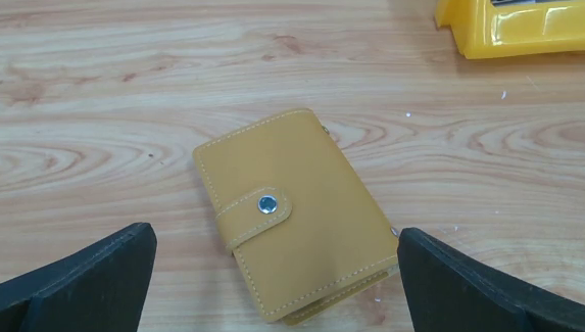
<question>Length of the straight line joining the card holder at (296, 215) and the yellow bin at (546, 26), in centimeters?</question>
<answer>18.8 centimeters</answer>
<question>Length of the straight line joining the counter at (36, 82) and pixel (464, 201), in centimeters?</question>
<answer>28.6 centimeters</answer>
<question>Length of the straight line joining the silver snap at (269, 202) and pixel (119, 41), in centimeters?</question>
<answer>18.5 centimeters</answer>
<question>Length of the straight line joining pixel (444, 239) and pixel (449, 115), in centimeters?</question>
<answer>8.4 centimeters</answer>
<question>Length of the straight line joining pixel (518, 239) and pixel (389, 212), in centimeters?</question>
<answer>6.7 centimeters</answer>
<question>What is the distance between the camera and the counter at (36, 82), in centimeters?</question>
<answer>29.6 centimeters</answer>
